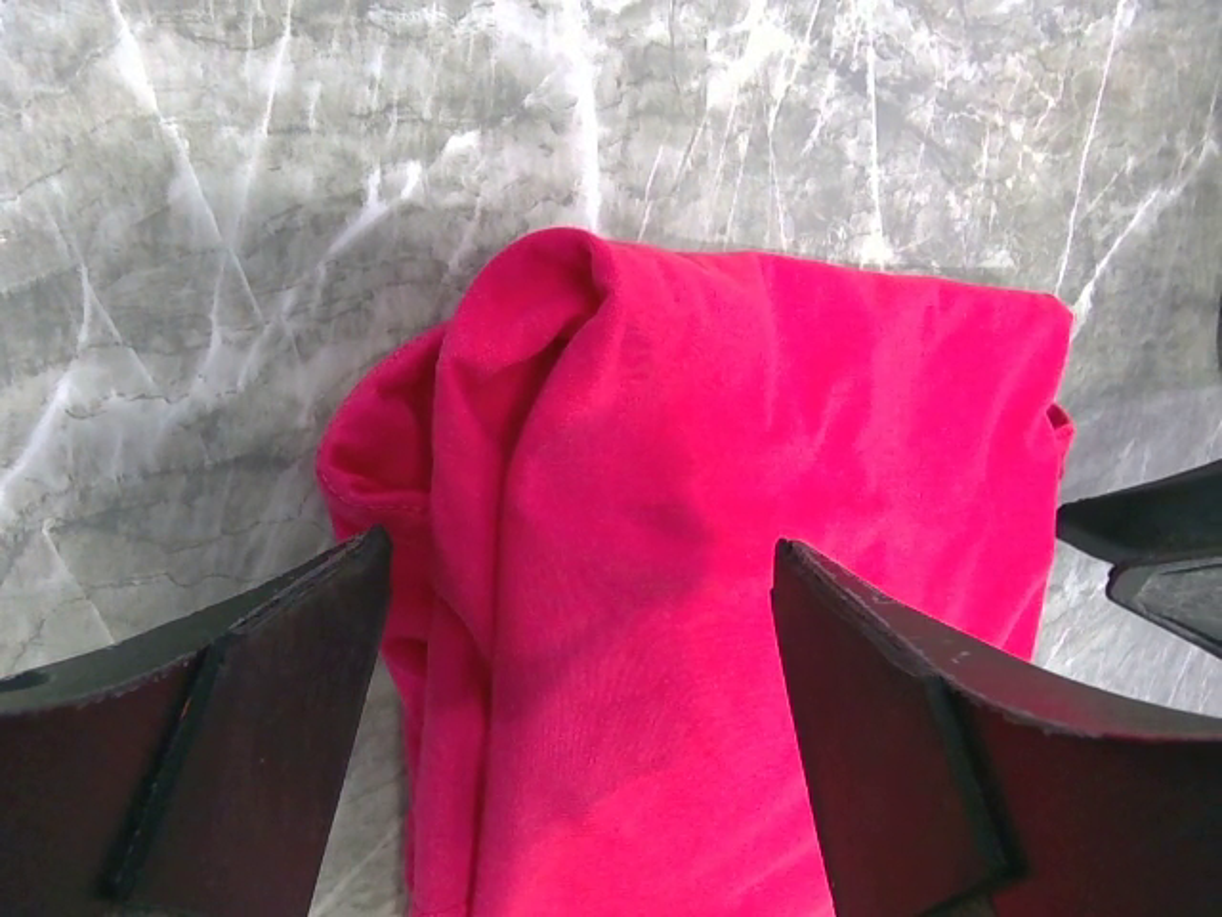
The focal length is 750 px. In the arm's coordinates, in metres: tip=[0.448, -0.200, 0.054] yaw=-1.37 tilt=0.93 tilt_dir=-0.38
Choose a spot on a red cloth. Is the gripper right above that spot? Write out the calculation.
Red cloth: at (587, 459)
Where the gripper would land: (572, 549)
Gap right in the image ≈ 0.003 m
Gap up in the image ≈ 0.018 m
Image right, in the arm's axes = (cos(yaw), sin(yaw)) = (cos(-1.37), sin(-1.37)) = (0.199, -0.980)
Image up, in the arm's axes = (-sin(yaw), cos(yaw)) = (0.980, 0.199)
Move = gap right × image right + gap up × image up = 0.003 × (0.199, -0.980) + 0.018 × (0.980, 0.199) = (0.018, 0.001) m
New position = tip + move = (0.448, -0.200) + (0.018, 0.001) = (0.466, -0.199) m
Distance to move = √(0.018² + 0.001²) = 0.018 m
Lined up (within 0.02 m)? 0.018 < 0.02, so yes
